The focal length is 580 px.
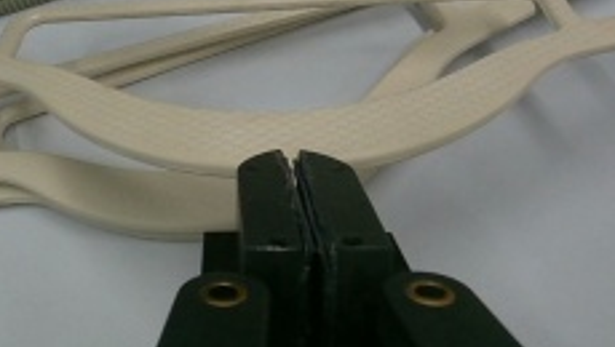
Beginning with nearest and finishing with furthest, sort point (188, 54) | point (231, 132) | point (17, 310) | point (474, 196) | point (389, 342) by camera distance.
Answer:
point (389, 342), point (231, 132), point (17, 310), point (474, 196), point (188, 54)

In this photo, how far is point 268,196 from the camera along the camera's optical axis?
9.0 centimetres

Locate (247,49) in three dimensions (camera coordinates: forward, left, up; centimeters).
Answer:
(18.9, 2.0, 4.1)

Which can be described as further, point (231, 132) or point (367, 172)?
point (367, 172)

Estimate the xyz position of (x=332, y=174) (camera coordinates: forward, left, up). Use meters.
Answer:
(0.096, -0.004, 0.000)

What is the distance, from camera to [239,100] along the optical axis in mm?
178

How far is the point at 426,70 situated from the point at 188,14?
0.256 ft

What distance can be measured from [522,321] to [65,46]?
0.160 m

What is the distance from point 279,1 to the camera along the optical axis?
7.24 inches

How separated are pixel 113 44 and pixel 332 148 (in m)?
0.111

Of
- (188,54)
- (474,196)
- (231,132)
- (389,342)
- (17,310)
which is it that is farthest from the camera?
(188,54)

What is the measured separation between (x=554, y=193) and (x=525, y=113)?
0.088 ft

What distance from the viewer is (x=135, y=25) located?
0.194m

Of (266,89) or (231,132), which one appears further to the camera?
(266,89)

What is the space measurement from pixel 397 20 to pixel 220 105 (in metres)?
0.067

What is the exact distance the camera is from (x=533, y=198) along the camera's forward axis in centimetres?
16.2

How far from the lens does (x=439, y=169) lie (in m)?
0.166

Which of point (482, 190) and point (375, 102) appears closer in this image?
point (375, 102)

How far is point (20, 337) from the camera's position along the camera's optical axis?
0.137 metres

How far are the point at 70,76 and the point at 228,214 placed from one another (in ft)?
0.166

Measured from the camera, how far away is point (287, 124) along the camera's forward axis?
0.113 m

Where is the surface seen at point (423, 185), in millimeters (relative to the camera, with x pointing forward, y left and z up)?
(163, -31, -3)

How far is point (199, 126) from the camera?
112 millimetres
